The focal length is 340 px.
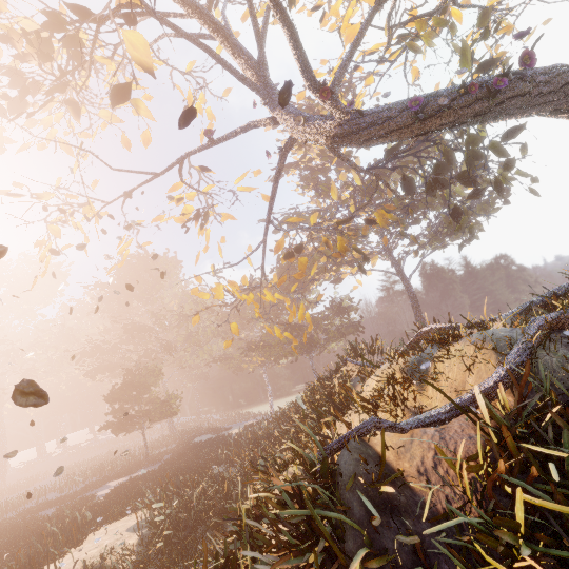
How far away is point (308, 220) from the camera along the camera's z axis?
101 feet

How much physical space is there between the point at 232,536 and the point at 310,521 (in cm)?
462

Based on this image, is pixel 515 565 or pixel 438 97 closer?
pixel 515 565

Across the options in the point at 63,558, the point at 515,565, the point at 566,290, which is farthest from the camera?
the point at 63,558

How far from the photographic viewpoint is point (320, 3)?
35.6ft

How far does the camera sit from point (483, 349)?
6584 millimetres

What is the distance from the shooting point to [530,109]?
25.9 feet

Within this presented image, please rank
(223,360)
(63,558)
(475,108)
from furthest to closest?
(223,360)
(63,558)
(475,108)

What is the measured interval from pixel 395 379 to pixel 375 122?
21.4 ft

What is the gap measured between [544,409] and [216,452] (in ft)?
83.1

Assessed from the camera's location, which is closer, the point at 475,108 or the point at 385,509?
the point at 385,509

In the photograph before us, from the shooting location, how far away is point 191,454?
27.6 meters

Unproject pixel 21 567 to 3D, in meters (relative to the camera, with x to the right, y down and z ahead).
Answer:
(-10.13, 10.91, 13.03)

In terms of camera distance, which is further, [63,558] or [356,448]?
[63,558]

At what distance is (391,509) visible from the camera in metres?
3.99

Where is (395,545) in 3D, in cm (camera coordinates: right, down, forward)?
(123, 288, 370)

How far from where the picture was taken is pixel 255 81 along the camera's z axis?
12.0m

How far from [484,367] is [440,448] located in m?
2.58

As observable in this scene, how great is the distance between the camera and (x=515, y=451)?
149 inches

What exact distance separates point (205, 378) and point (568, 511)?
72.0 m

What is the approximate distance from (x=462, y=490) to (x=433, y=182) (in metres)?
13.0

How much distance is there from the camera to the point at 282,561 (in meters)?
4.08

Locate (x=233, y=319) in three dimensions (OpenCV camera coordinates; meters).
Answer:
(-7.99, 5.53, 52.85)
